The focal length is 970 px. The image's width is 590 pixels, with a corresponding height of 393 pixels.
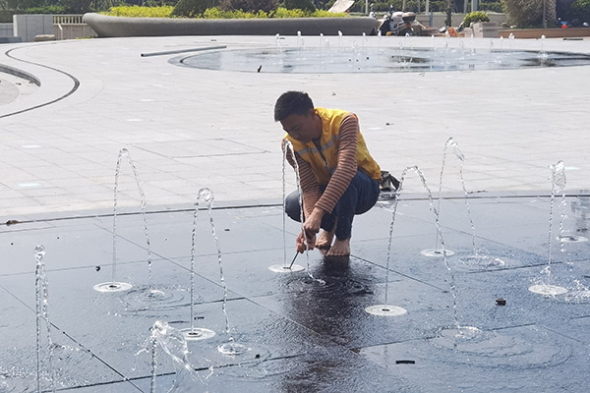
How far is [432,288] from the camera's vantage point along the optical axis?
5520mm

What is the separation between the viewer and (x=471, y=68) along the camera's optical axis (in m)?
21.0

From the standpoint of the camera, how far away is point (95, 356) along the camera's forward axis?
14.4ft

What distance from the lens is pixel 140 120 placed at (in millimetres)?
12680

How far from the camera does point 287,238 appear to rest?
6621 mm

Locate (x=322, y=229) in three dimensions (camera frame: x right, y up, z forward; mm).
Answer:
(185, -226, 6629)

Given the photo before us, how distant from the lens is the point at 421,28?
128 feet

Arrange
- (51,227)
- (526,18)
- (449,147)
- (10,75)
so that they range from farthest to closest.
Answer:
(526,18)
(10,75)
(449,147)
(51,227)

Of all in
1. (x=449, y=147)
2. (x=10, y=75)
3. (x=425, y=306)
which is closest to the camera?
(x=425, y=306)

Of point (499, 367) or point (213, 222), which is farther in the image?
point (213, 222)

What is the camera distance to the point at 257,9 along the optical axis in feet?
123

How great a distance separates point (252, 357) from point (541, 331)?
4.78ft

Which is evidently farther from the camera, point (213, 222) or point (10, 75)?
point (10, 75)

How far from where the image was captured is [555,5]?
45.8m

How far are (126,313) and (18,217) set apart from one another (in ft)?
8.03

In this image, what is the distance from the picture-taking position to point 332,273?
5.77 metres

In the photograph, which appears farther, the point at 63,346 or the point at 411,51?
the point at 411,51

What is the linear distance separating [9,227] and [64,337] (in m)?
2.43

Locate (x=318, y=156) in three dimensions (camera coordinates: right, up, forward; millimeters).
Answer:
(140, 240, 5844)

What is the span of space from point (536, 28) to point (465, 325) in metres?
41.6

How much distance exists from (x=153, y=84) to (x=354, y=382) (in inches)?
541

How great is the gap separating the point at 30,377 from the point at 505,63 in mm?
19668

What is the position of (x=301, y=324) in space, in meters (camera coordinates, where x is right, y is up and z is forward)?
(0.03, -0.64, 4.86)
